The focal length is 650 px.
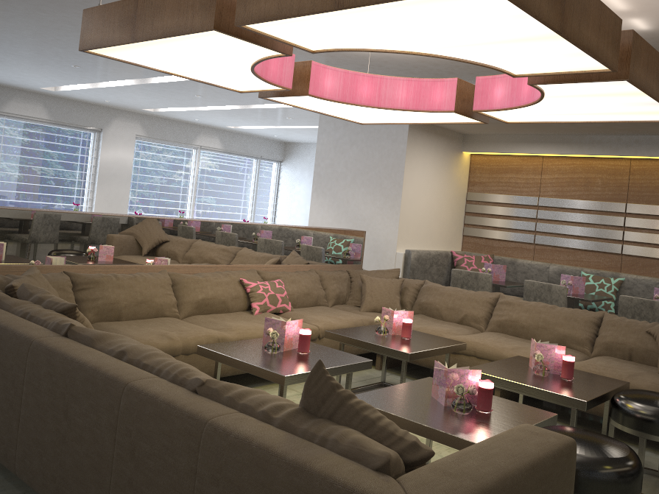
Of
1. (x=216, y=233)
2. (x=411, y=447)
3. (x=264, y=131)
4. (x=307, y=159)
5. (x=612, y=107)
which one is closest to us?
(x=411, y=447)

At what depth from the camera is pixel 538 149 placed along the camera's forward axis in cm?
674

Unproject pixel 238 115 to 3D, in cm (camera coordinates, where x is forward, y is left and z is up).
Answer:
(1023, 144, 209)

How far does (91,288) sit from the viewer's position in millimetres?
3872

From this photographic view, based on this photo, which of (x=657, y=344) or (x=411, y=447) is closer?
(x=411, y=447)

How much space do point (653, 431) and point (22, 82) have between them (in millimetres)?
8915

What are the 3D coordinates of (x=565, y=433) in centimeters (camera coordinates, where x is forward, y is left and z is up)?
(250, -89, -70)

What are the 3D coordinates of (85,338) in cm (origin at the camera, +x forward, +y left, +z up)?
(240, 88, -33)

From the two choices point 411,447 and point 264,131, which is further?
point 264,131

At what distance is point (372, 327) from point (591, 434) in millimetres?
2134

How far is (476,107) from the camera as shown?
4037 mm

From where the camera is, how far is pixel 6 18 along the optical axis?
5.40m

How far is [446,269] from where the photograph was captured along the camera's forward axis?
7.01 meters

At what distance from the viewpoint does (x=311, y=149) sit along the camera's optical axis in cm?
1361

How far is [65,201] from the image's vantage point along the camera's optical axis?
10826 mm

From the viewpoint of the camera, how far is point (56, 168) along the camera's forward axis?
10628 mm

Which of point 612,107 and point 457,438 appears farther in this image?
point 612,107

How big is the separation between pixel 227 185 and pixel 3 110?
4.62m

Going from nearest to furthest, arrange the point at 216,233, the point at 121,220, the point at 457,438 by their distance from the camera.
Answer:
the point at 457,438, the point at 121,220, the point at 216,233

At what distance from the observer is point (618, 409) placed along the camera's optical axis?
126 inches

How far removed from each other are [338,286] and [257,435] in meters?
3.83

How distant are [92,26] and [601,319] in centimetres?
373

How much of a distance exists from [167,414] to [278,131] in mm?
10530
